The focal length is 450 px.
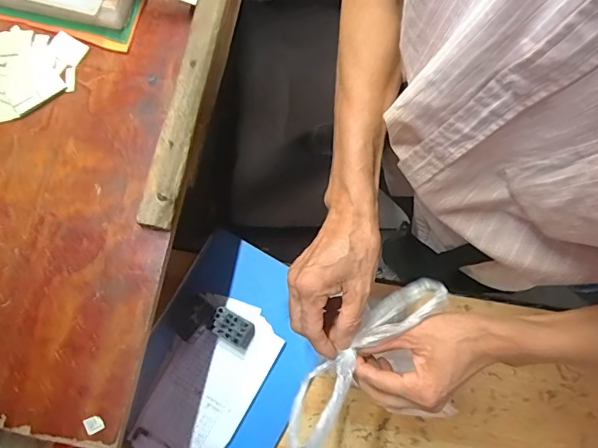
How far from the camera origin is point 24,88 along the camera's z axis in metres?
0.486

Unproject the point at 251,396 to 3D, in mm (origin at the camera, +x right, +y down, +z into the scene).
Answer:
(-66, 236, 609)

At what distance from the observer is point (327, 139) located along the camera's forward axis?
4.497 ft

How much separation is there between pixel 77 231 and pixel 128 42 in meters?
0.223

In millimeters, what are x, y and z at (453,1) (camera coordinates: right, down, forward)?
(106, -153, 308)

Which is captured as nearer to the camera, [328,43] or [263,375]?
[263,375]

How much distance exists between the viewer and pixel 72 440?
417 millimetres

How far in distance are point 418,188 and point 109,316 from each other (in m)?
0.322

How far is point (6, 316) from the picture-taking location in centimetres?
44.0

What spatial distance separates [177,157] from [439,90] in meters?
0.268

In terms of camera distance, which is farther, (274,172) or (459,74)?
(274,172)

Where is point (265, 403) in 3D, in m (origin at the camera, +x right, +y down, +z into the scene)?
(-0.046, 0.245, 0.606)

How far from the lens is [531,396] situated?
624mm

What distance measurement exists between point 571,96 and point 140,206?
1.207ft

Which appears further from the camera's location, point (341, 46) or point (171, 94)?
point (171, 94)

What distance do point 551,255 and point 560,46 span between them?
0.781ft

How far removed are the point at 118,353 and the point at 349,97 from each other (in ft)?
1.090

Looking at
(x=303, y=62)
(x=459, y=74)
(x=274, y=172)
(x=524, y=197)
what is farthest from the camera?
(x=303, y=62)

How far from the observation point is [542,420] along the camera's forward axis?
61.3 cm

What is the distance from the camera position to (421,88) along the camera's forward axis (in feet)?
1.042

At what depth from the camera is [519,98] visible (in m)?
0.273

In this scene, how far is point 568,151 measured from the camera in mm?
277

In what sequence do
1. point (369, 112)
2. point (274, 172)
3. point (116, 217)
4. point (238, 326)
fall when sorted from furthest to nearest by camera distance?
point (274, 172), point (238, 326), point (116, 217), point (369, 112)
